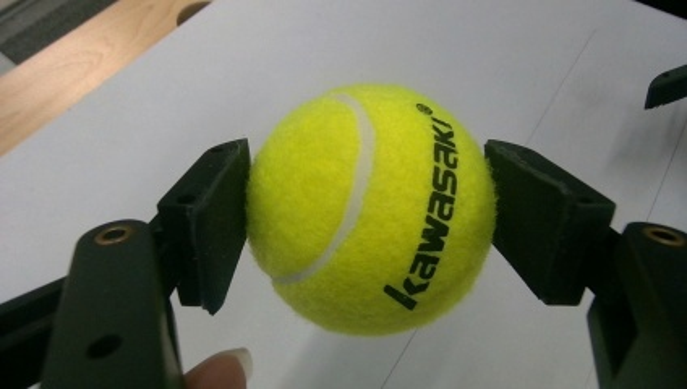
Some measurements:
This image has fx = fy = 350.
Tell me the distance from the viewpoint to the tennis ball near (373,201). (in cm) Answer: 8.1cm
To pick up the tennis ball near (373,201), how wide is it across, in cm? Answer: 6.7cm
